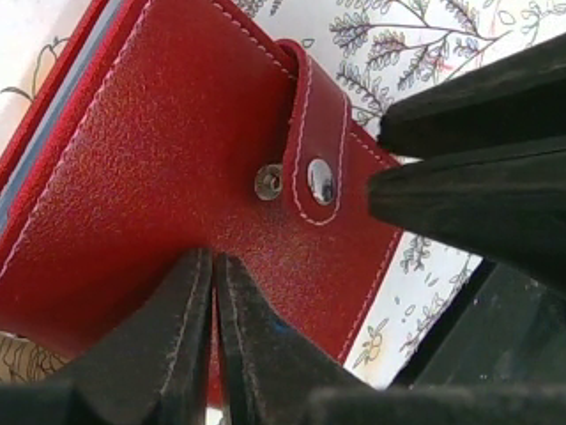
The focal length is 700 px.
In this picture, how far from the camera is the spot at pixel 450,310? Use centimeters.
26.0
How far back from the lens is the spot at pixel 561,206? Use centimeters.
10.2
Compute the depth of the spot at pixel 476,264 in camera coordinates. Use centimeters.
26.3
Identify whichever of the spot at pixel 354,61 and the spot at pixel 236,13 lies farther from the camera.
spot at pixel 354,61
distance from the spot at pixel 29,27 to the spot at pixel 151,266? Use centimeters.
5.1
